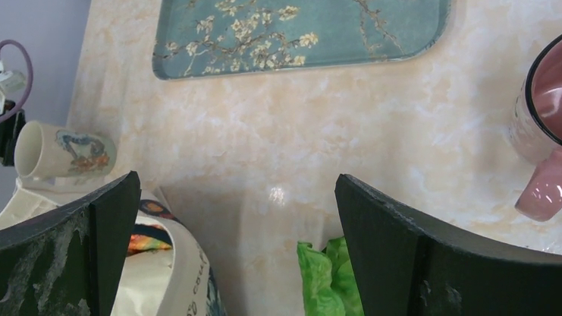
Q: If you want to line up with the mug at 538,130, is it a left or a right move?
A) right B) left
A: A) right
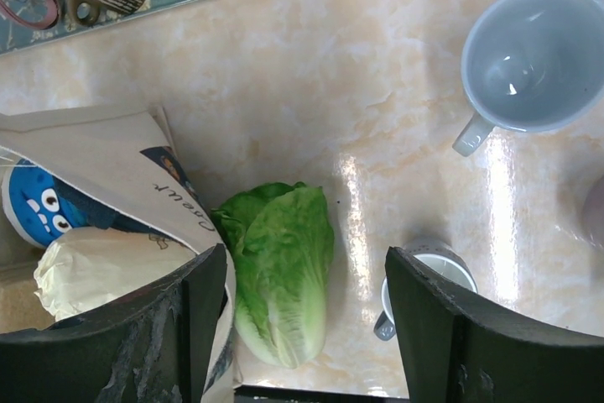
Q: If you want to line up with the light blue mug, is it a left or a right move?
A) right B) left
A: A) right
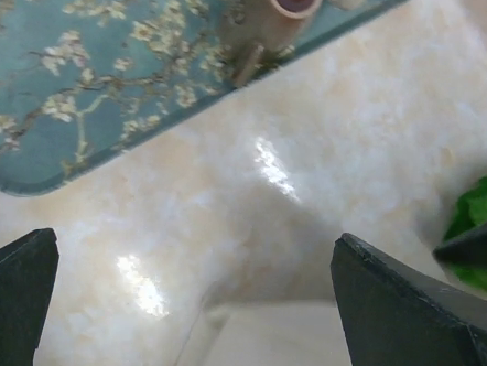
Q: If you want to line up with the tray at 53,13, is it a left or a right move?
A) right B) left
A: B) left
